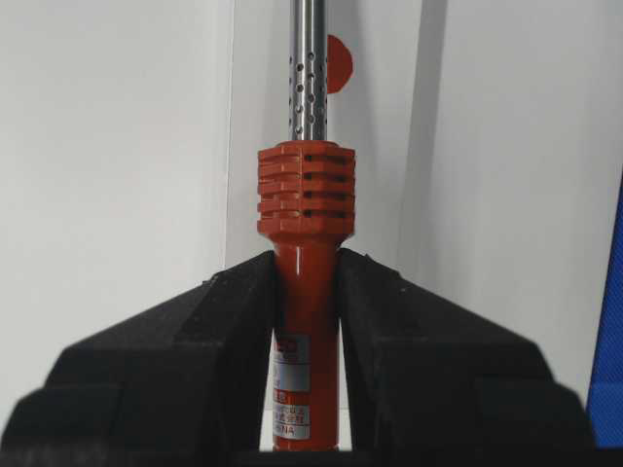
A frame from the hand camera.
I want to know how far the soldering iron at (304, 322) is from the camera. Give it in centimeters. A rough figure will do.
Around 15 cm.
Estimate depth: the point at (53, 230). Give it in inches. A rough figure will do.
9 in from the camera.
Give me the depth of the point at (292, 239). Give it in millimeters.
Roughly 150 mm from the viewpoint.
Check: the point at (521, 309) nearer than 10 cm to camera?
no
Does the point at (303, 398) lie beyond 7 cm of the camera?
yes
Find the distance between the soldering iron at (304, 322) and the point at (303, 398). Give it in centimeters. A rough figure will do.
Approximately 2 cm.
